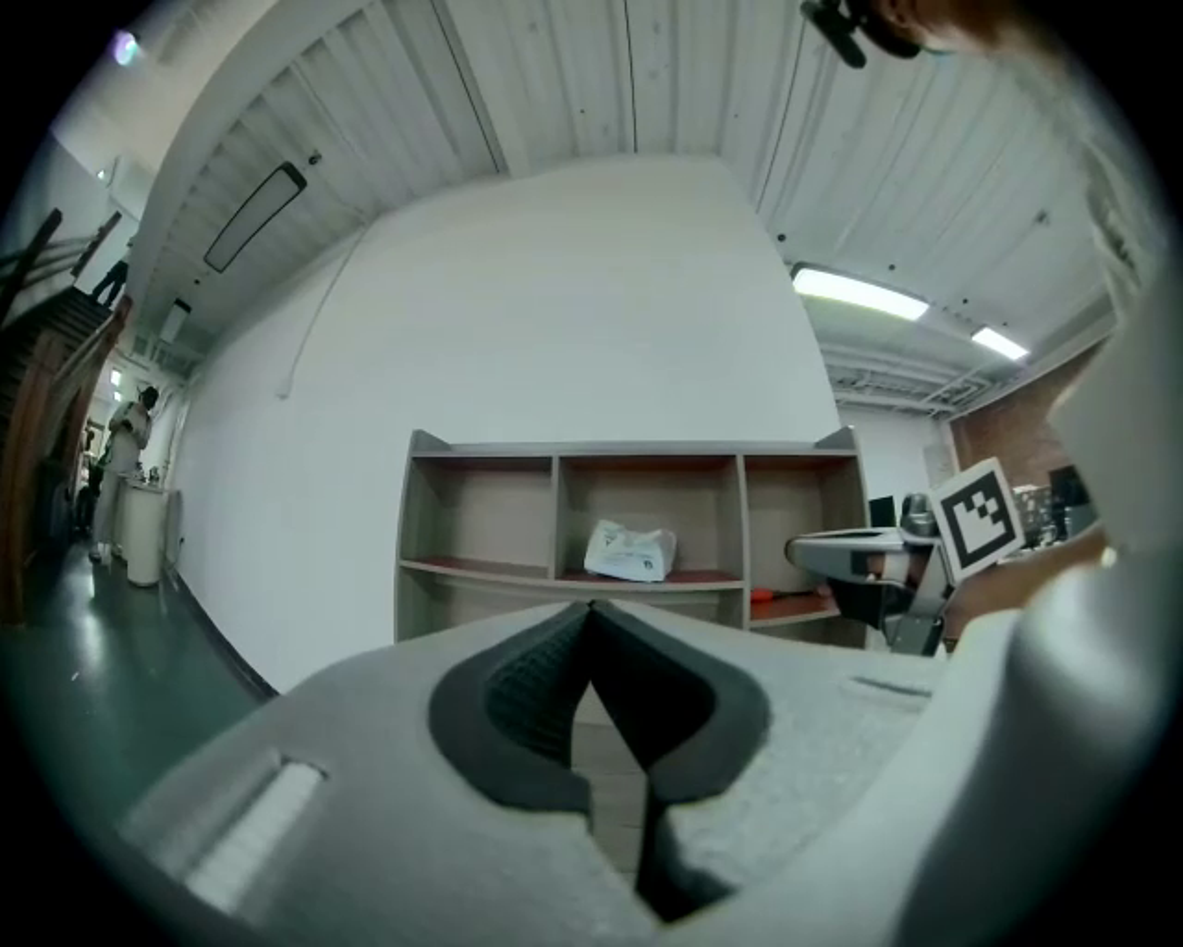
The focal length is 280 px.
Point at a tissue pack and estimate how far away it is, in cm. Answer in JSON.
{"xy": [629, 550], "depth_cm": 44.3}
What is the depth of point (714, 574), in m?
0.46
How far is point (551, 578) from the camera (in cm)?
41.9
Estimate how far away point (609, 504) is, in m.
0.57
